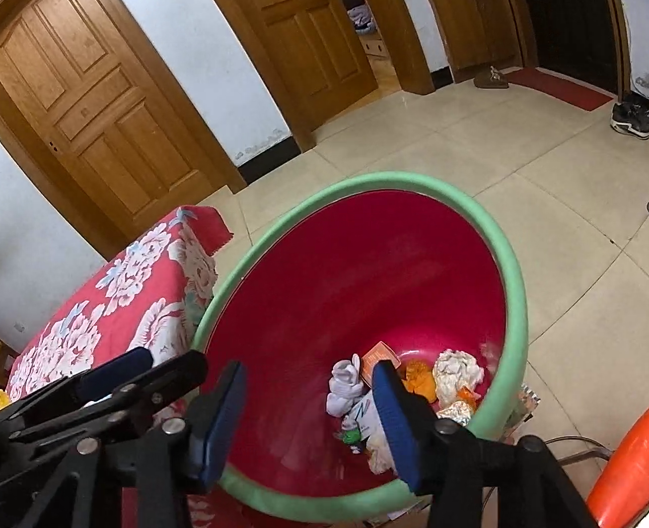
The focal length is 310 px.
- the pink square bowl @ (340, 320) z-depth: No pink square bowl in view.
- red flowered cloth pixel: (131, 302)
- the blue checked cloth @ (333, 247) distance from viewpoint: No blue checked cloth in view.
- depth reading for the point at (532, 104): 1.23 meters.
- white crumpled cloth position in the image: (345, 385)
